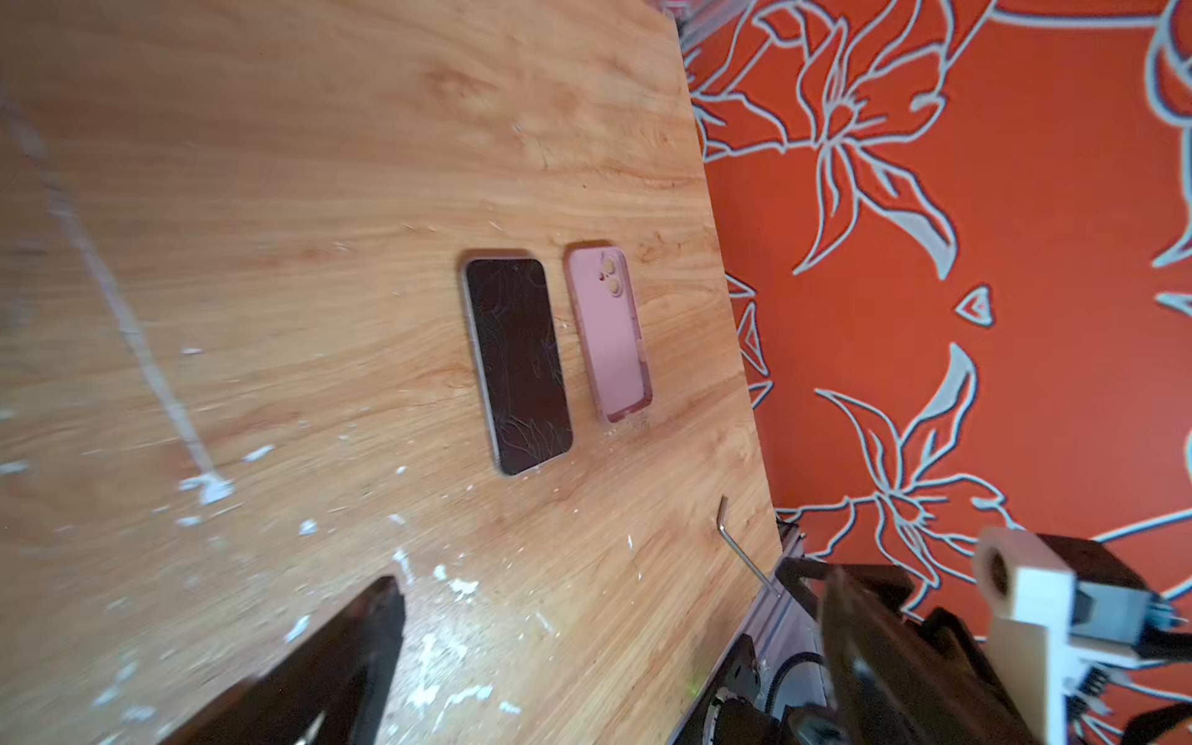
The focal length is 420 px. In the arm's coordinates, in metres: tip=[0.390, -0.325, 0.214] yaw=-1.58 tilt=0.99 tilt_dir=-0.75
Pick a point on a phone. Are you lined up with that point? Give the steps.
Phone: pixel (511, 316)
Where the gripper would land if it went straight down: (341, 515)
Offset right in the picture ≈ 0.095 m
Offset up in the picture ≈ 0.123 m
Picture right, in the arm's axes = (cos(yaw), sin(yaw)) = (cos(-1.58), sin(-1.58)) = (-0.009, -1.000)
Picture up, in the arm's axes = (-sin(yaw), cos(yaw)) = (1.000, -0.009)
Move = offset right × picture right + offset up × picture up = 0.095 × (-0.009, -1.000) + 0.123 × (1.000, -0.009) = (0.122, -0.096) m
Target = tip + move = (0.390, -0.325) + (0.122, -0.096) = (0.512, -0.421) m
Distance to move = √(0.122² + (-0.096)²) = 0.155 m
Lined up (within 0.02 m)? 0.155 ≥ 0.02, so no
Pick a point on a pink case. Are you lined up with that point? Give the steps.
Pink case: pixel (602, 290)
Where the gripper would land if it went straight down: (341, 515)
Offset right in the picture ≈ 0.191 m
Offset up in the picture ≈ 0.167 m
Picture right, in the arm's axes = (cos(yaw), sin(yaw)) = (cos(-1.58), sin(-1.58)) = (-0.009, -1.000)
Picture up, in the arm's axes = (-sin(yaw), cos(yaw)) = (1.000, -0.009)
Move = offset right × picture right + offset up × picture up = 0.191 × (-0.009, -1.000) + 0.167 × (1.000, -0.009) = (0.165, -0.193) m
Target = tip + move = (0.390, -0.325) + (0.165, -0.193) = (0.555, -0.518) m
Distance to move = √(0.165² + (-0.193)²) = 0.254 m
Lined up (within 0.02 m)? 0.254 ≥ 0.02, so no
